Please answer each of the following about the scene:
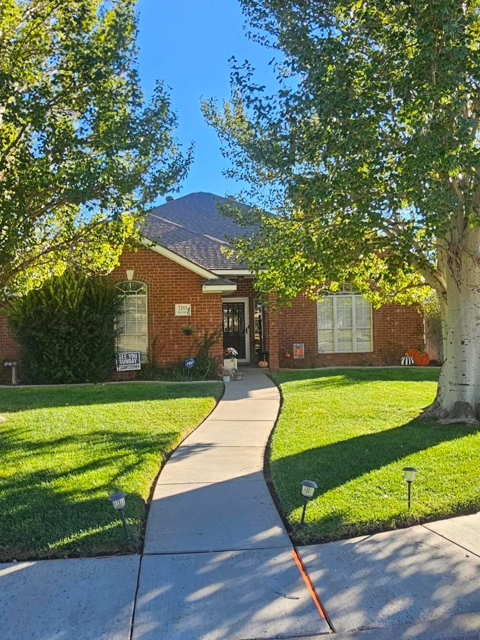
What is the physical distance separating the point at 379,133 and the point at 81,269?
6.77 metres

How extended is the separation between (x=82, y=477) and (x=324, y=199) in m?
4.02

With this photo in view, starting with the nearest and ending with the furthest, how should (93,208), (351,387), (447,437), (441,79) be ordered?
(441,79), (447,437), (93,208), (351,387)

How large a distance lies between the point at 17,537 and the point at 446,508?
3.65 metres

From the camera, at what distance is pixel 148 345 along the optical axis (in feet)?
48.1

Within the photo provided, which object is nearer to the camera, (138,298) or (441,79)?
(441,79)

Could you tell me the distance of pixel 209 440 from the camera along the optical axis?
24.5 ft

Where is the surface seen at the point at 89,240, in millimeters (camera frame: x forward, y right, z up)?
(9002, -2530, 1338)

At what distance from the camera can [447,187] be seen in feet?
20.2

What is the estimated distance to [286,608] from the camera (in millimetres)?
3273

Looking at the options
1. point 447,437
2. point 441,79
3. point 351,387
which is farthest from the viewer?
point 351,387

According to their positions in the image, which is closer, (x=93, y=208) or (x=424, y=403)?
(x=93, y=208)

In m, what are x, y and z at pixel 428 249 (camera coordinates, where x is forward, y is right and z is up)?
(7.99, 2.82, 1.06)

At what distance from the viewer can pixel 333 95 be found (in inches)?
217

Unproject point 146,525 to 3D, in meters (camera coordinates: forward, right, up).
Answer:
(4.55, -0.80, -1.76)

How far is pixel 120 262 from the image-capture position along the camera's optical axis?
569 inches

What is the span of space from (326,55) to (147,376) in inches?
396

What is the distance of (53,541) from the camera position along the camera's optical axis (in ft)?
13.6

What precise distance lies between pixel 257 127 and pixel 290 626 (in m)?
6.22

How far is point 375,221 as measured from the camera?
6.57m

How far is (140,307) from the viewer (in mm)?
14742

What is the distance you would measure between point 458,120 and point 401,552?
415cm

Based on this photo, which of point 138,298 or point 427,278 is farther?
point 138,298
